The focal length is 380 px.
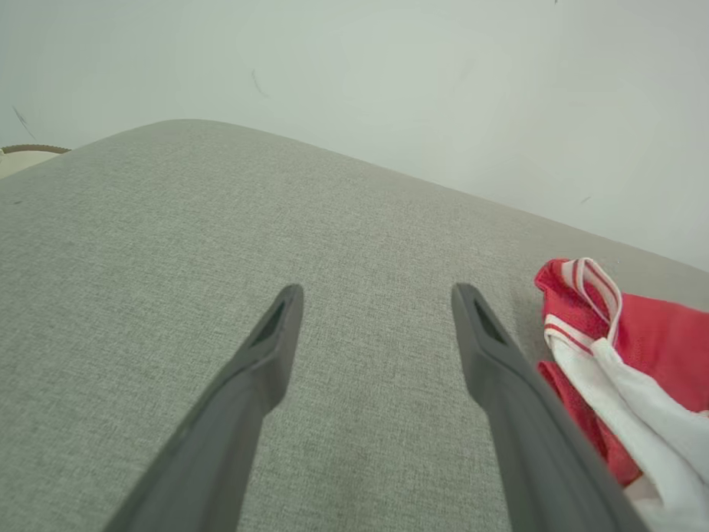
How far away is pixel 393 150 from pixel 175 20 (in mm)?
373

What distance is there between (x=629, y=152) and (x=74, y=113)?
906 millimetres

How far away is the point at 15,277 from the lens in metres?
0.20

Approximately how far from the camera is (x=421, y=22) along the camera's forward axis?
1.693 ft

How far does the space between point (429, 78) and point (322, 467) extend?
0.55 m

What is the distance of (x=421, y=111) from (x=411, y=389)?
1.603 ft

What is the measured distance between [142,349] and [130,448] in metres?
0.05

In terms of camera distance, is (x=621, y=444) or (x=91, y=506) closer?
(x=91, y=506)

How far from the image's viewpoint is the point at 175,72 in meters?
0.60

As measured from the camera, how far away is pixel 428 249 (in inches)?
11.26

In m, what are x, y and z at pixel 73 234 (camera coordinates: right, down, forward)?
(-0.171, -0.019, 0.233)

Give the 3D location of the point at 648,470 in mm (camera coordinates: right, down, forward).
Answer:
(129, 90, 149)

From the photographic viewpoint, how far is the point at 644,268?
367 millimetres

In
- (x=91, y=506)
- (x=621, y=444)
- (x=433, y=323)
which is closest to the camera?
(x=91, y=506)

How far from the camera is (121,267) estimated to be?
0.22m

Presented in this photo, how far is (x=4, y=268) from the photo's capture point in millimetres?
203

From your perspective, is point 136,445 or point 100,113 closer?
point 136,445

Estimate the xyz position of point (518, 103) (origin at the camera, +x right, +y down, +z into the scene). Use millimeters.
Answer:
(239, -237, 540)

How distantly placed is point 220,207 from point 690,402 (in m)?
0.32

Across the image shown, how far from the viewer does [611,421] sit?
0.17 m

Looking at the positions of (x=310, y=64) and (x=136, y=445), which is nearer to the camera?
(x=136, y=445)

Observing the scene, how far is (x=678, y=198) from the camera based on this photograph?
1.834 ft

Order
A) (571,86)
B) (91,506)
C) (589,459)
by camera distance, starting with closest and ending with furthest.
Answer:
(589,459)
(91,506)
(571,86)
